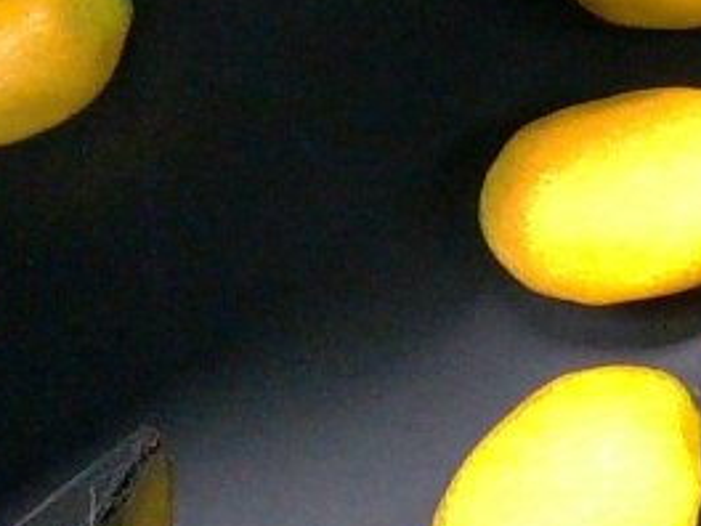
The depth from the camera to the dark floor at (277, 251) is 13in.
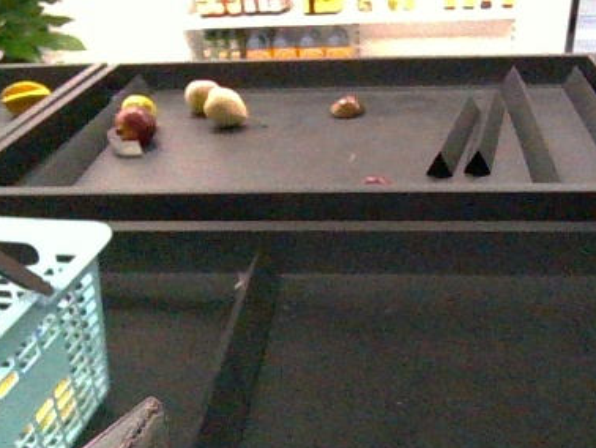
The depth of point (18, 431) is 20in.
